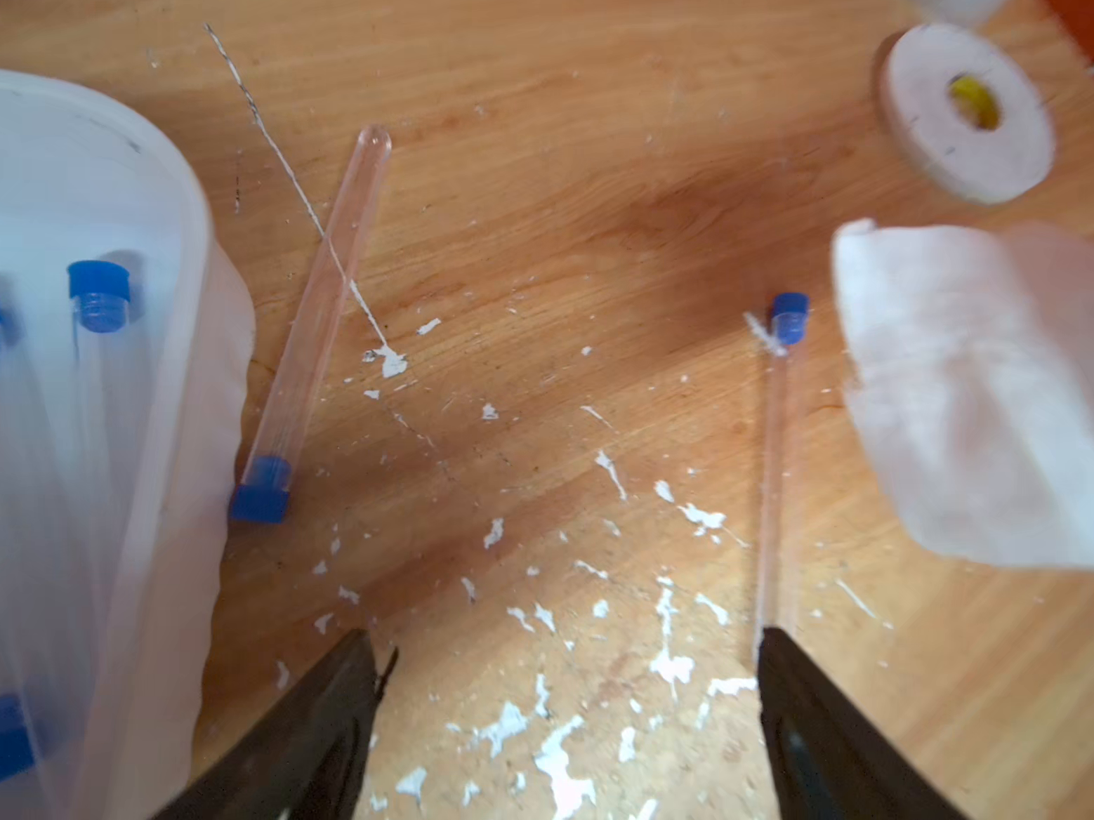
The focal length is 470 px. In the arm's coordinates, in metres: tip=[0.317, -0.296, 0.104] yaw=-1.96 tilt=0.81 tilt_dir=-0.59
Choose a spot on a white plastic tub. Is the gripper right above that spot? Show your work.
White plastic tub: pixel (35, 177)
Spot straight below the gripper: (522, 606)
Gap right in the image ≈ -0.165 m
Gap up in the image ≈ 0.128 m
Image right, in the arm's axes = (cos(yaw), sin(yaw)) = (cos(-1.96), sin(-1.96)) = (-0.379, -0.925)
Image up, in the arm's axes = (-sin(yaw), cos(yaw)) = (0.925, -0.379)
Move = gap right × image right + gap up × image up = -0.165 × (-0.379, -0.925) + 0.128 × (0.925, -0.379) = (0.181, 0.104) m
New position = tip + move = (0.317, -0.296) + (0.181, 0.104) = (0.498, -0.192) m
Length of the move = √(0.181² + 0.104²) = 0.209 m
Lined up (within 0.02 m)? 0.209 ≥ 0.02, so no
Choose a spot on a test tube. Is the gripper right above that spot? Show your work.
Test tube: pixel (274, 458)
Spot straight below the gripper: (522, 606)
Gap right in the image ≈ -0.092 m
Gap up in the image ≈ 0.050 m
Image right, in the arm's axes = (cos(yaw), sin(yaw)) = (cos(-1.96), sin(-1.96)) = (-0.379, -0.925)
Image up, in the arm's axes = (-sin(yaw), cos(yaw)) = (0.925, -0.379)
Move = gap right × image right + gap up × image up = -0.092 × (-0.379, -0.925) + 0.050 × (0.925, -0.379) = (0.081, 0.066) m
New position = tip + move = (0.317, -0.296) + (0.081, 0.066) = (0.398, -0.230) m
Length of the move = √(0.081² + 0.066²) = 0.104 m
Lined up (within 0.02 m)? 0.104 ≥ 0.02, so no
